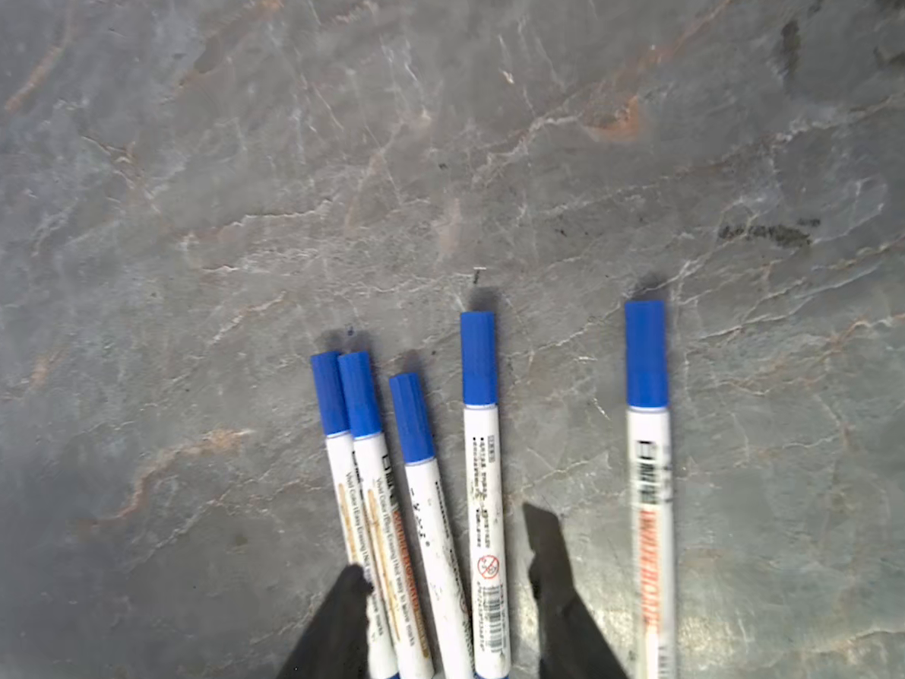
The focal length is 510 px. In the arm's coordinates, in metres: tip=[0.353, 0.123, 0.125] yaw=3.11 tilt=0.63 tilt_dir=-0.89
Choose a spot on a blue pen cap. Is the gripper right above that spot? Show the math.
Blue pen cap: at (409, 407)
Where the gripper would land: (569, 441)
Error right in the picture ≈ -0.062 m
Error up in the picture ≈ 0.009 m
Picture right, in the arm's axes = (cos(yaw), sin(yaw)) = (cos(3.11), sin(3.11)) = (-1.000, 0.032)
Picture up, in the arm's axes = (-sin(yaw), cos(yaw)) = (-0.032, -1.000)
Move = error right * picture right + error up * picture up = -0.062 * (-1.000, 0.032) + 0.009 * (-0.032, -1.000) = (0.062, -0.011) m
New position = tip + move = (0.353, 0.123) + (0.062, -0.011) = (0.415, 0.112) m
Length of the move = sqrt(0.062^2 + (-0.011)^2) = 0.063 m
Lined up (within 0.02 m)? 0.063 >= 0.02, so no
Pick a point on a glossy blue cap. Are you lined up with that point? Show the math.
Glossy blue cap: at (363, 410)
Where the gripper would land: (569, 441)
Error right in the picture ≈ -0.085 m
Error up in the picture ≈ 0.005 m
Picture right, in the arm's axes = (cos(yaw), sin(yaw)) = (cos(3.11), sin(3.11)) = (-1.000, 0.032)
Picture up, in the arm's axes = (-sin(yaw), cos(yaw)) = (-0.032, -1.000)
Move = error right * picture right + error up * picture up = -0.085 * (-1.000, 0.032) + 0.005 * (-0.032, -1.000) = (0.085, -0.008) m
New position = tip + move = (0.353, 0.123) + (0.085, -0.008) = (0.438, 0.115) m
Length of the move = sqrt(0.085^2 + (-0.008)^2) = 0.085 m
Lined up (within 0.02 m)? 0.085 >= 0.02, so no
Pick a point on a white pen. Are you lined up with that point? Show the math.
White pen: at (479, 344)
Where the gripper would land: (569, 441)
Error right in the picture ≈ -0.032 m
Error up in the picture ≈ 0.034 m
Picture right, in the arm's axes = (cos(yaw), sin(yaw)) = (cos(3.11), sin(3.11)) = (-1.000, 0.032)
Picture up, in the arm's axes = (-sin(yaw), cos(yaw)) = (-0.032, -1.000)
Move = error right * picture right + error up * picture up = -0.032 * (-1.000, 0.032) + 0.034 * (-0.032, -1.000) = (0.031, -0.035) m
New position = tip + move = (0.353, 0.123) + (0.031, -0.035) = (0.384, 0.088) m
Length of the move = sqrt(0.031^2 + (-0.035)^2) = 0.047 m
Lined up (within 0.02 m)? 0.047 >= 0.02, so no
